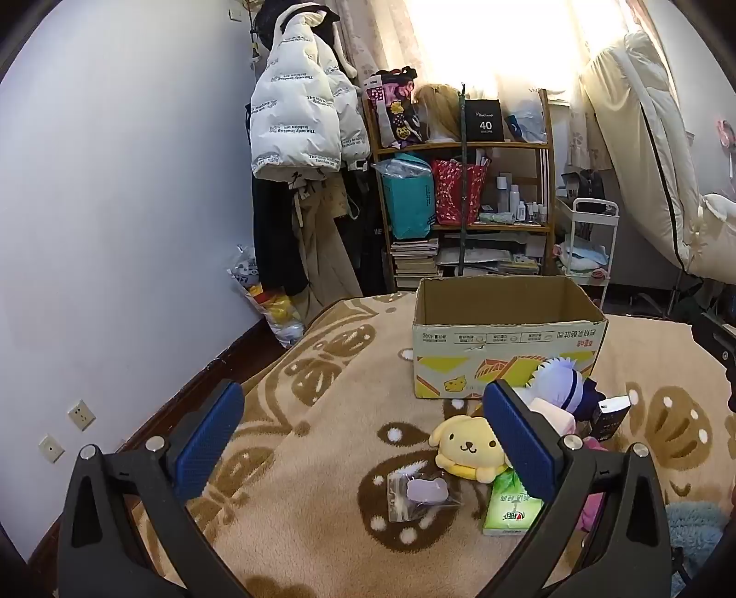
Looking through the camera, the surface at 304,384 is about 16.7in away.
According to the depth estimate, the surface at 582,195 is 27.1in from the camera.
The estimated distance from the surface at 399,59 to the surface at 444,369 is 50.0in.
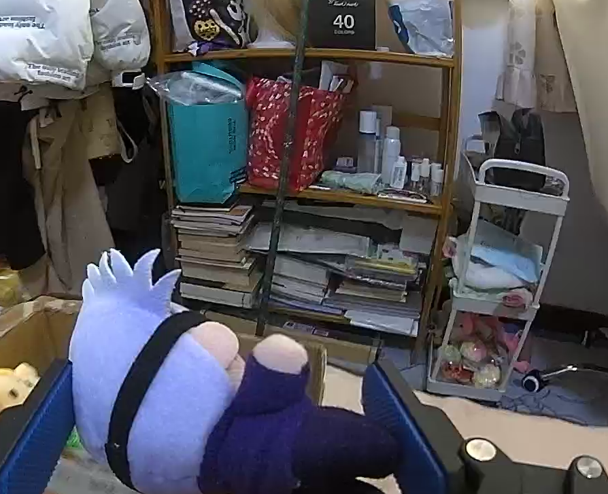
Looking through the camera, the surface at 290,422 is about 3.6in away.
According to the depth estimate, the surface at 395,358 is 42.0in from the camera.
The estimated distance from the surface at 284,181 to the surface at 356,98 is 13.3in.
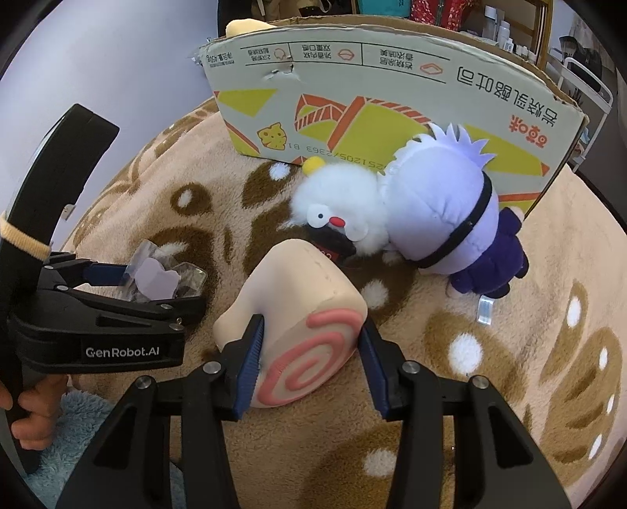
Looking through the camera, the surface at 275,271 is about 4.2in away.
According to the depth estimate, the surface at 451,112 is 3.5in from the camera.
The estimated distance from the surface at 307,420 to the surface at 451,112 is 7.2in.
